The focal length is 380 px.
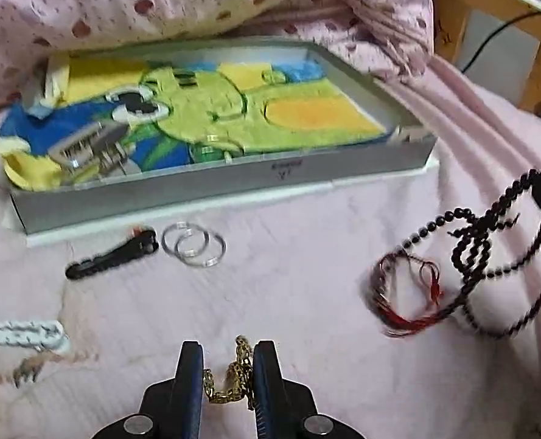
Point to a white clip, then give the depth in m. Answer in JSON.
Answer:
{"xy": [23, 334], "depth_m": 0.151}

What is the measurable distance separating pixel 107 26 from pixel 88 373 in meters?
0.322

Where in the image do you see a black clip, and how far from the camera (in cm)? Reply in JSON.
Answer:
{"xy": [112, 257], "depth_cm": 20.1}

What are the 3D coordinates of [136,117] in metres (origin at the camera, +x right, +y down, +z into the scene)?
(-0.122, -0.098, 0.323)

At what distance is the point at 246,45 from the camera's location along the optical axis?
43.6cm

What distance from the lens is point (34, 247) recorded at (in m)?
0.198

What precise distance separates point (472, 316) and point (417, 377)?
6.7cm

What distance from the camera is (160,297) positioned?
0.188 m

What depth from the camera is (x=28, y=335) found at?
15.1 centimetres

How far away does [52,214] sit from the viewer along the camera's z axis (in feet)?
0.666

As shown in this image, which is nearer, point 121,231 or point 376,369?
point 376,369

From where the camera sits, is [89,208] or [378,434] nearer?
[378,434]

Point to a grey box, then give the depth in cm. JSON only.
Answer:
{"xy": [221, 188], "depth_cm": 24.9}

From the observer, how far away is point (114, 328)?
0.547 feet

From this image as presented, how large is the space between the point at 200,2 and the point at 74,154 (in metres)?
0.228

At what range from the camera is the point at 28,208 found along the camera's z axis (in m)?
0.194

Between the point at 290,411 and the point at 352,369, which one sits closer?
the point at 290,411

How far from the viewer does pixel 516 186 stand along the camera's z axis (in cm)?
15.2

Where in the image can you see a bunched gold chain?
(235, 381)

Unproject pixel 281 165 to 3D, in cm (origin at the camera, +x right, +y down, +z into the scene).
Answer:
(0.8, -3.7, 25.7)

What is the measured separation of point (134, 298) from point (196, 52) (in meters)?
0.336
